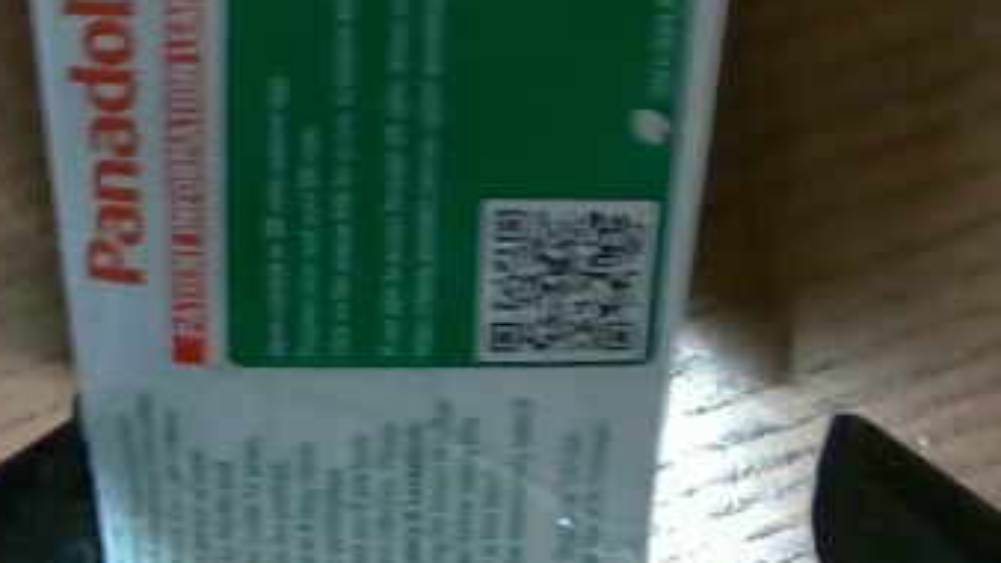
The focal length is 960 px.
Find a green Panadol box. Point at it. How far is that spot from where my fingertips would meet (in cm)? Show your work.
Where the fingertips would meet: at (468, 494), depth ≈ 9.5 cm
Green Panadol box: at (377, 66), depth ≈ 7.0 cm
Ahead = object depth - fingertip depth = 7.0 - 9.5 = -2.5 cm
Right of the fingertips ≈ -0.7 cm
Down from the fingertips ≈ -4.0 cm
Straight-line distance = √(ahead² + right² + down²) = √((-2.5)² + (-0.7)² + (-4.0)²) = 4.8 cm
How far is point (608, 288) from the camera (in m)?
0.077
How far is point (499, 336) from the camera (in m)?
0.078
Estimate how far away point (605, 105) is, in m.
0.072
